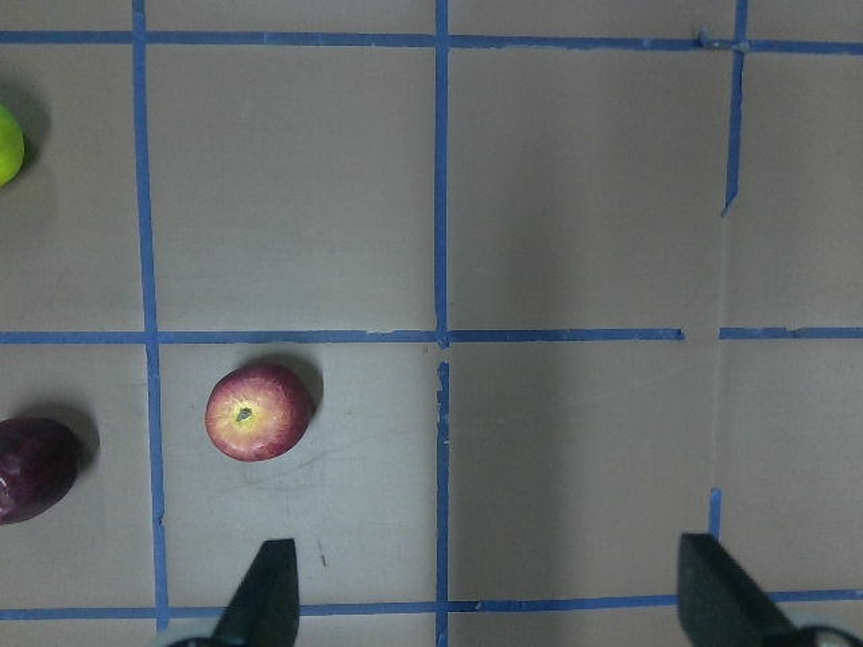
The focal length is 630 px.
Split the photo with one vertical cut so the red apple at pixel column 259, row 405 and the maroon apple at pixel column 41, row 452 land in different parts: is the maroon apple at pixel column 41, row 452 in the left or right part?
A. right
B. left
Answer: B
Were the red apple at pixel column 259, row 405 dragged directly toward the gripper, would it drift right or left in this view?
A. left
B. right
Answer: B
